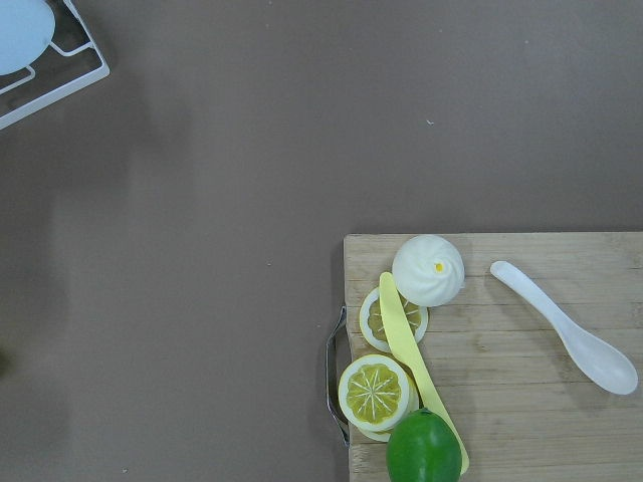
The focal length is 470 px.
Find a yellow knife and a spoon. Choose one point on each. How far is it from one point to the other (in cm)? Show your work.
Yellow knife: at (405, 350), depth ≈ 38.5 cm
Spoon: at (601, 362), depth ≈ 38.8 cm
Difference in the image plane ≈ 16.4 cm
Depth difference = 38.8 - 38.5 = 0.3 cm
Straight-line distance = √(difference in the image plane² + depth difference²) = √(16.4² + 0.3²) = 16.4 cm
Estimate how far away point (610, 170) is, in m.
0.44
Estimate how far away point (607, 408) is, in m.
0.40
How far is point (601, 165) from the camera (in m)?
0.44
